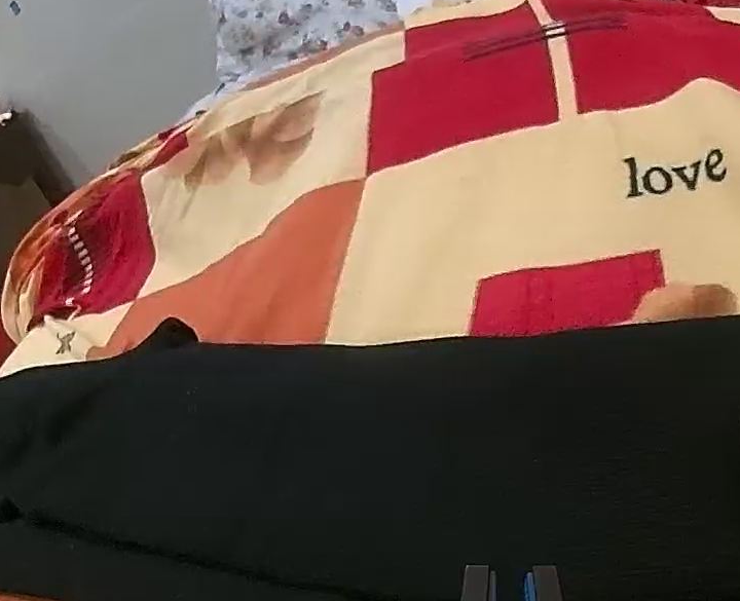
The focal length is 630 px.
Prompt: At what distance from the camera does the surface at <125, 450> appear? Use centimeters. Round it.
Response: 30

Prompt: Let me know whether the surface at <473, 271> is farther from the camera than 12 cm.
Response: yep

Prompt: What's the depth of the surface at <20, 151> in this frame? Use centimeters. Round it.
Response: 177

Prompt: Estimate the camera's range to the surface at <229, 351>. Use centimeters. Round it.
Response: 31

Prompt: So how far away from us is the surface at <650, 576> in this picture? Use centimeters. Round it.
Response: 14

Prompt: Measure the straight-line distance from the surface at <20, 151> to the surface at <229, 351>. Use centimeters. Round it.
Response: 189

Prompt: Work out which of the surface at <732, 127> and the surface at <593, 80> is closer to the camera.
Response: surface at <732, 127>

